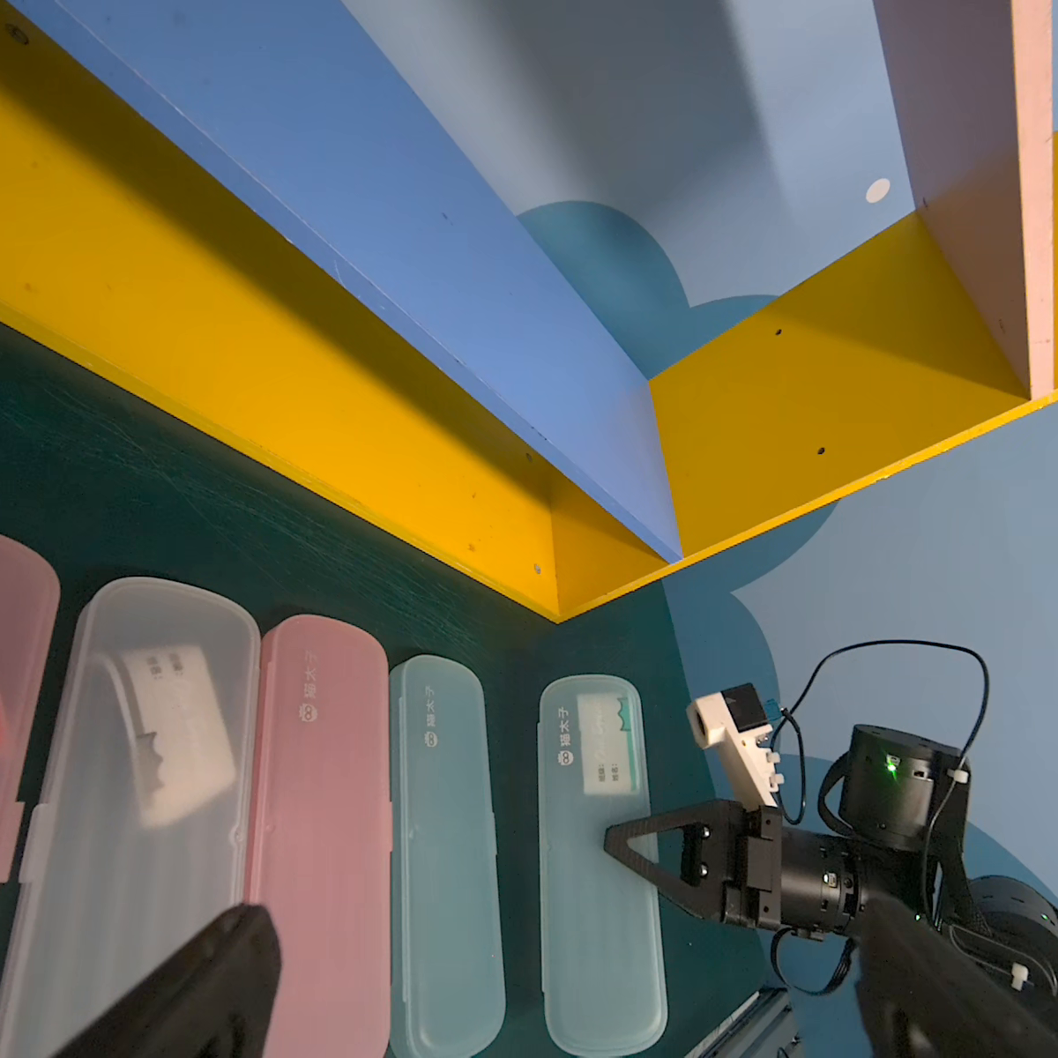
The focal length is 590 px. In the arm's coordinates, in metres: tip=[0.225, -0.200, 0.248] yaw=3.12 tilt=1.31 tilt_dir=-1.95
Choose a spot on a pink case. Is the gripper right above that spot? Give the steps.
Pink case: at (318, 872)
Going straight down, the gripper lands at: (41, 995)
Offset right in the image ≈ 0.094 m
Offset up in the image ≈ 0.054 m
Image right, in the arm's axes = (cos(yaw), sin(yaw)) = (cos(3.12), sin(3.12)) = (-1.000, 0.022)
Image up, in the arm's axes = (-sin(yaw), cos(yaw)) = (-0.022, -1.000)
Move = offset right × image right + offset up × image up = 0.094 × (-1.000, 0.022) + 0.054 × (-0.022, -1.000) = (-0.095, -0.052) m
Goal = tip + move = (0.225, -0.200) + (-0.095, -0.052) = (0.130, -0.252) m
Length of the move = √((-0.095)² + (-0.052)²) = 0.108 m
Lined up (within 0.02 m)? 0.108 ≥ 0.02, so no
